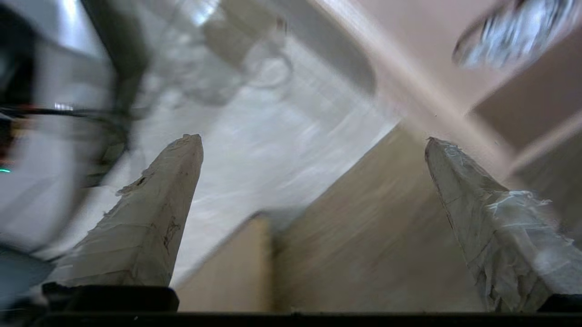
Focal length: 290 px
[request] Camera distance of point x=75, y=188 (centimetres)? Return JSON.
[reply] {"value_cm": 53.3}
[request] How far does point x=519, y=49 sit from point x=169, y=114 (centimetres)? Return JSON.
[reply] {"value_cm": 69.5}
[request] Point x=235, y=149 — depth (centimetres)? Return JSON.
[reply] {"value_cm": 78.5}
